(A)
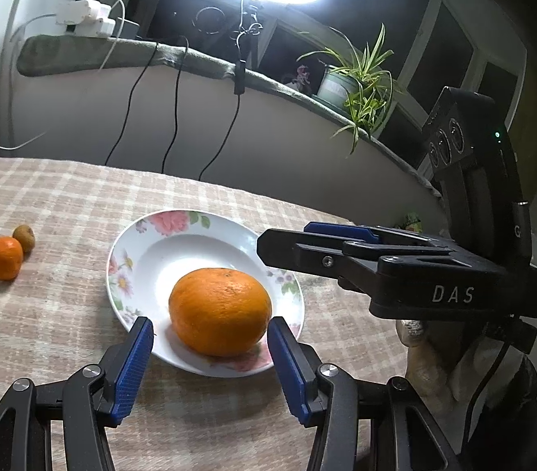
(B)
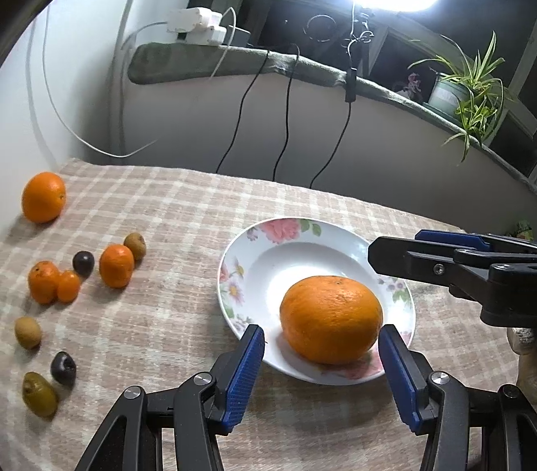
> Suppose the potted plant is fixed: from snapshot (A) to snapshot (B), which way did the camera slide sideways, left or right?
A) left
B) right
A
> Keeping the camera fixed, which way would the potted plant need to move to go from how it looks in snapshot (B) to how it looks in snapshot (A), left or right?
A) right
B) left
B
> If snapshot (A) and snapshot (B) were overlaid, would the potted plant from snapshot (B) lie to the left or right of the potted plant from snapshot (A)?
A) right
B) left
A
